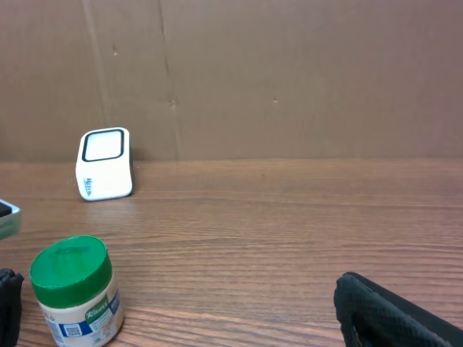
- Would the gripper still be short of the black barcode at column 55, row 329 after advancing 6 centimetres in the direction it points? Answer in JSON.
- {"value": true}
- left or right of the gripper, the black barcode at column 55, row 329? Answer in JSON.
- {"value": "left"}
